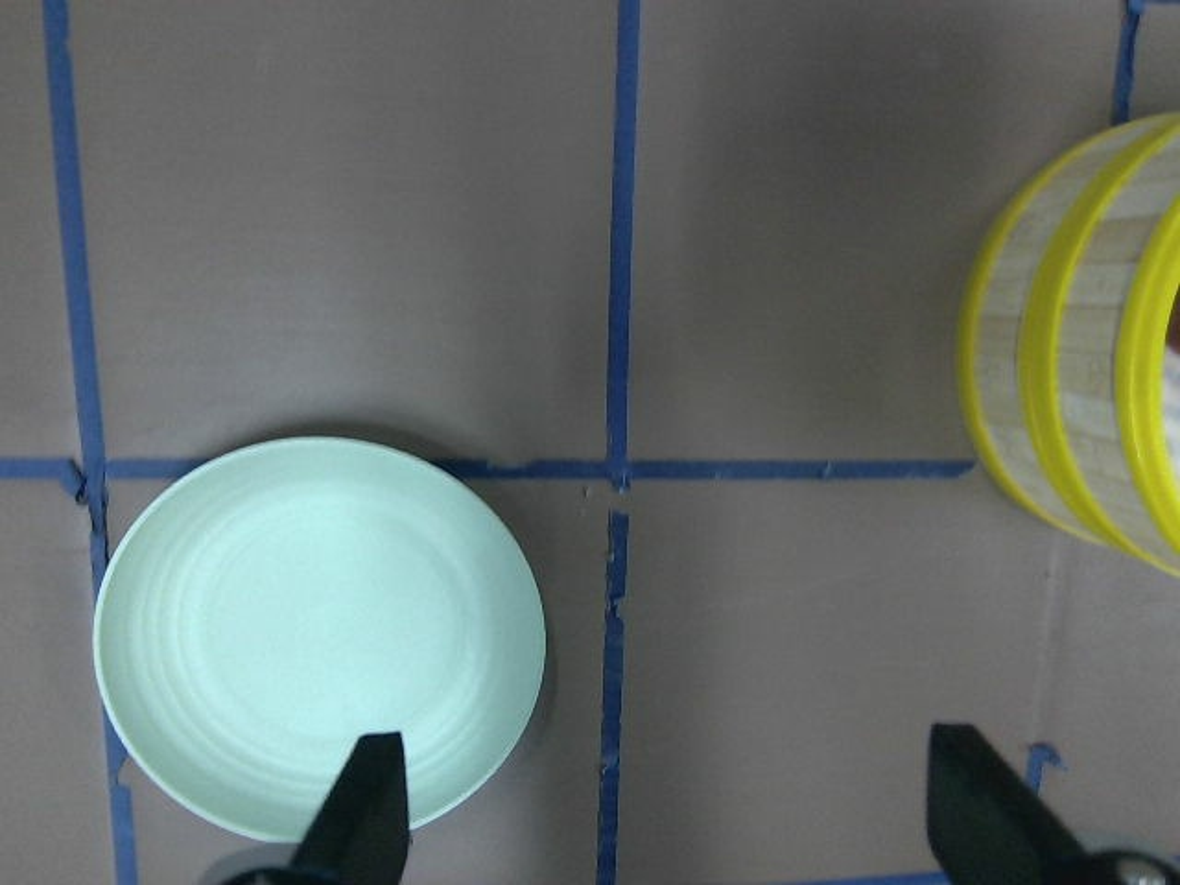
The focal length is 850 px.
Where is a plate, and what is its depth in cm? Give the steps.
Location: (318, 594)
Opposite edges: (94, 662), (541, 611)
Size in pixels = √((541 − 94)² + (662 − 611)²) = 450 px
Physical size ≈ 20.0 cm
Distance = focal length × physical size / size in pixels = 850 × 20.0 / 450 = 37.8 cm
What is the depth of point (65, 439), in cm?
38.8
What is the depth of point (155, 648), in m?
0.398
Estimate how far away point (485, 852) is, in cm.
44.9
